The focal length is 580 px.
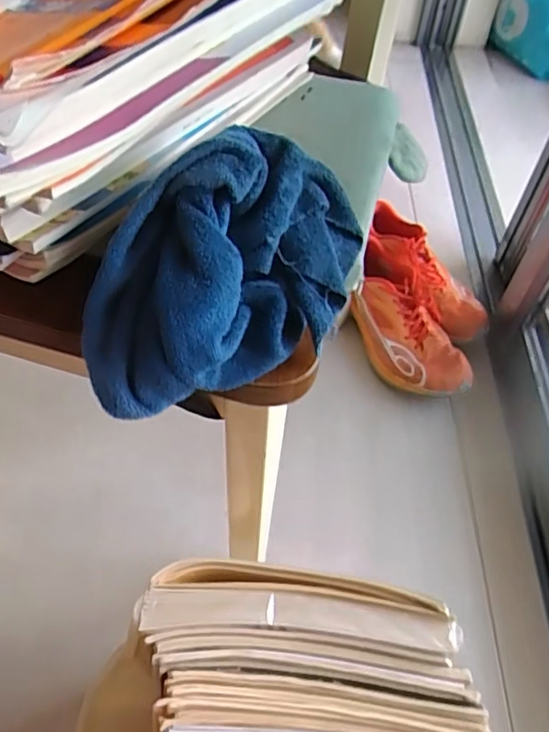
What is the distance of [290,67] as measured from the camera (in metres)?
0.434

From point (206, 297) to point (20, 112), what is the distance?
0.331 ft

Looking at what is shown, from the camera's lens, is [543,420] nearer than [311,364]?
No

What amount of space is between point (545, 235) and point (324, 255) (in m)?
0.614

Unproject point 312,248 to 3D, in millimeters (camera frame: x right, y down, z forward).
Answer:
(20, -61, 302)

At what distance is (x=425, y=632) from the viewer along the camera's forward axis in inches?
13.53

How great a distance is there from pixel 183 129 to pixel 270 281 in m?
0.122

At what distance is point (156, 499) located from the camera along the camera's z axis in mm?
726

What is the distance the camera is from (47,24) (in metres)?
0.255

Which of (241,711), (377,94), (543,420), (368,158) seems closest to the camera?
(241,711)

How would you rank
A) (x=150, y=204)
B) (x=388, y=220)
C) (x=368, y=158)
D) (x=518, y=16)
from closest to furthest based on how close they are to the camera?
(x=150, y=204) < (x=368, y=158) < (x=388, y=220) < (x=518, y=16)

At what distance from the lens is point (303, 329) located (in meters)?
0.308

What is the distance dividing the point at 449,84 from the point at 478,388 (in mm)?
1150

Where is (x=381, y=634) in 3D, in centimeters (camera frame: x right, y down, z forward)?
(6.4, 15.9, 34.6)

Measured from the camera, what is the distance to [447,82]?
1622 mm

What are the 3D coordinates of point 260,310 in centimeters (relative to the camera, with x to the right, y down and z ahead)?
(-0.7, -2.8, 29.5)

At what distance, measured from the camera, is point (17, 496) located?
0.713m

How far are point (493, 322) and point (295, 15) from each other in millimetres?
590

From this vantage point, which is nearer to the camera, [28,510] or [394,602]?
[394,602]

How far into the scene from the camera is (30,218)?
0.271 meters

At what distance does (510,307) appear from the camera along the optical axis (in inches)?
32.83

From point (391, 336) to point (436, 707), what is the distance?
0.559 m
